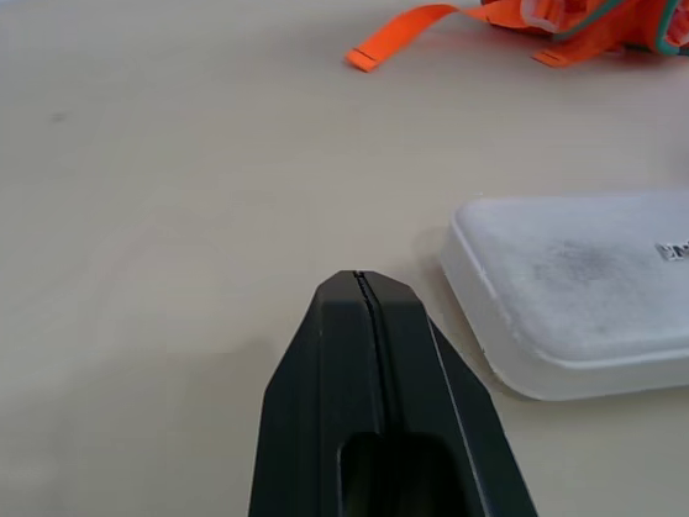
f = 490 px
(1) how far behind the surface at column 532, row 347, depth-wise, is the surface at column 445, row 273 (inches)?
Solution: 2.1
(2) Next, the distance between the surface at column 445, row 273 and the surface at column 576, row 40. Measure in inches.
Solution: 10.5
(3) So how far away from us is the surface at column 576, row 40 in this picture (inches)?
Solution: 13.9
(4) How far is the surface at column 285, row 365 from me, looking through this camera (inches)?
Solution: 2.7
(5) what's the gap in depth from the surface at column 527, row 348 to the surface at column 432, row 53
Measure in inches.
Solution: 8.5
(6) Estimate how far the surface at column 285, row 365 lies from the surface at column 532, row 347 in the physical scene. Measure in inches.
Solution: 3.5
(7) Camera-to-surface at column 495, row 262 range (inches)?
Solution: 6.0
